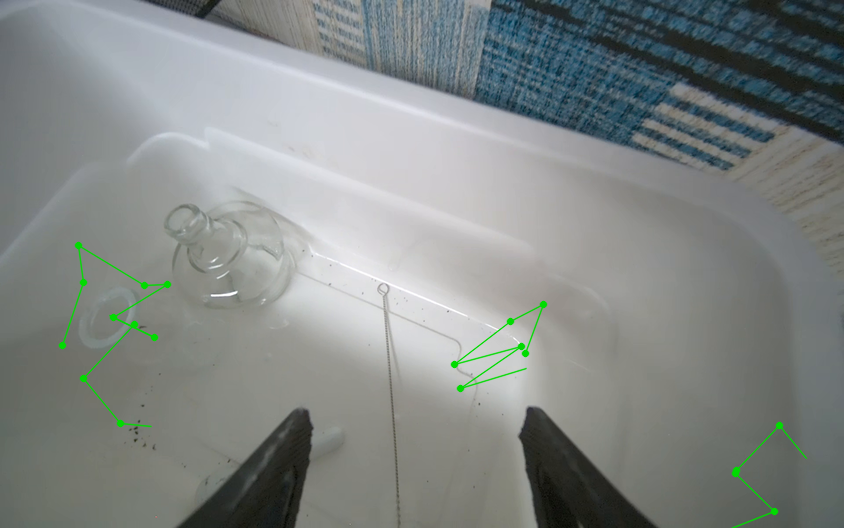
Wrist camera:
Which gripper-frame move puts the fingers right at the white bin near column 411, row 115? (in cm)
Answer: It needs 0.0 cm to the left, 8.3 cm up and 5.5 cm forward.
